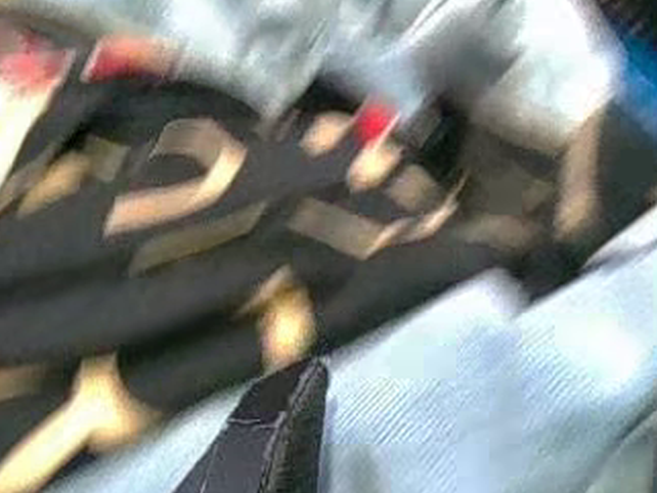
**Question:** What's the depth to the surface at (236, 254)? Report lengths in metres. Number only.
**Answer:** 0.154

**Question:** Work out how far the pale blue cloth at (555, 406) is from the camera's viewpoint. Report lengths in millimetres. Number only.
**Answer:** 116

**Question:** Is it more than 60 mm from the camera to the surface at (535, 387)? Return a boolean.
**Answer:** True

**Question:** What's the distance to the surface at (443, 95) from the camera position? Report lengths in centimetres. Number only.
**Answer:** 20.4

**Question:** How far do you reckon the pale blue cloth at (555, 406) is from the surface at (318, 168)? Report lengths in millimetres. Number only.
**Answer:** 83

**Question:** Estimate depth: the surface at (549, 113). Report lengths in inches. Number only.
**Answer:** 7.5

